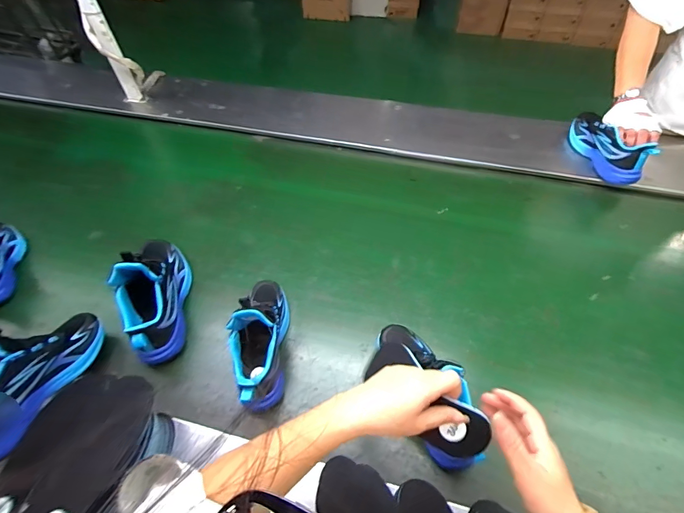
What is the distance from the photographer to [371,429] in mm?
361

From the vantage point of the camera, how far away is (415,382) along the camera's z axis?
0.383 metres

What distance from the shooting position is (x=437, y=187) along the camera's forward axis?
3.163 feet

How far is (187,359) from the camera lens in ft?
2.402

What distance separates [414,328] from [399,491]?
29.4 cm

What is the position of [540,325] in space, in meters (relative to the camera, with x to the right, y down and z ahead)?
(0.386, 0.135, 0.747)

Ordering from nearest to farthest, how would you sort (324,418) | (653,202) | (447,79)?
(324,418), (653,202), (447,79)

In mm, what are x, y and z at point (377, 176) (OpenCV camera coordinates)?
(92, -210, 1001)

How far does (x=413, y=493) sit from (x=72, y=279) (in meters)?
0.793

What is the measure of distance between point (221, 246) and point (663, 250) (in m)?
1.007

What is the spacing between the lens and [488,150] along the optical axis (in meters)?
1.135

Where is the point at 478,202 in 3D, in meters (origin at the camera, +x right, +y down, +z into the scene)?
(0.328, -0.129, 0.923)

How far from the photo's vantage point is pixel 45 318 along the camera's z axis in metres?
0.799

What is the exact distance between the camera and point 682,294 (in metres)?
0.792

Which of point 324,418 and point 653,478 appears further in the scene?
point 653,478

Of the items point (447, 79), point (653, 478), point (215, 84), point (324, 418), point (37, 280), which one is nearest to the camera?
point (324, 418)

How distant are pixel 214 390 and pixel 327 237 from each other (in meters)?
0.394

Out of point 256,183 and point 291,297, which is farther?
point 256,183

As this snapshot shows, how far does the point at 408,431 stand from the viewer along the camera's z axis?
1.218 ft

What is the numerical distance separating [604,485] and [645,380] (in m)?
0.218

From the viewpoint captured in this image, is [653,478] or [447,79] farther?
[447,79]

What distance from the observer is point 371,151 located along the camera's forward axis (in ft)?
3.465

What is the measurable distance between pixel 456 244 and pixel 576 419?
1.336ft
